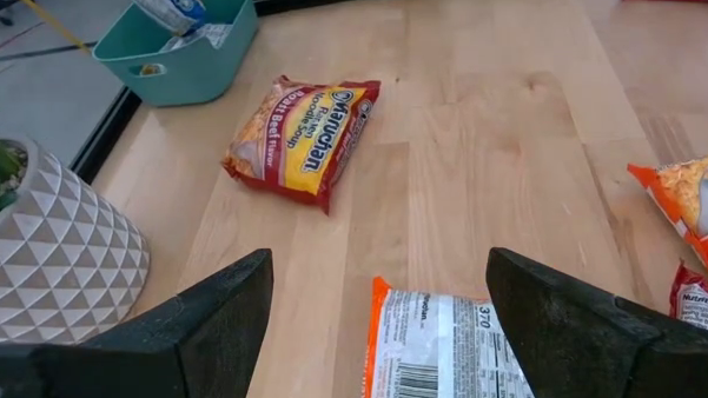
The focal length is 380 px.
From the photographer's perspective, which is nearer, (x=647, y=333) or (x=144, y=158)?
(x=647, y=333)

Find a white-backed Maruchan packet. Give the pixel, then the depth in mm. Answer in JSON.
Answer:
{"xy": [447, 355], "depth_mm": 206}

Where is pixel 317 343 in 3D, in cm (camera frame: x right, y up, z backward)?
(-2.5, -9.8, -25.7)

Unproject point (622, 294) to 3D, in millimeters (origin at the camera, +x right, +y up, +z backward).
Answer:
(167, -60, -236)

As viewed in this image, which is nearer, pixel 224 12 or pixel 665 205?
pixel 665 205

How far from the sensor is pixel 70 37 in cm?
269.4

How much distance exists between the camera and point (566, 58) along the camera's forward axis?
0.37 meters

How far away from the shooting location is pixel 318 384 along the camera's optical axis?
0.24 meters

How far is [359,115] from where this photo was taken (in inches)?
14.02

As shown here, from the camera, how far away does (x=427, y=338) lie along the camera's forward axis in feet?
0.70

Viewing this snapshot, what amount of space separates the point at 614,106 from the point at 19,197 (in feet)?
1.44

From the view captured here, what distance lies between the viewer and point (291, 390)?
0.796ft

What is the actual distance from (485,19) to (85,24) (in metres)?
3.50

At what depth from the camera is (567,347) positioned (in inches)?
2.93

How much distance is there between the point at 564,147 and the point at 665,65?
5.27 inches

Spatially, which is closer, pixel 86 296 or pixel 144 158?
pixel 86 296

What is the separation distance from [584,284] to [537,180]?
237 millimetres

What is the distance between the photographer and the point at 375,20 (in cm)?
48.6
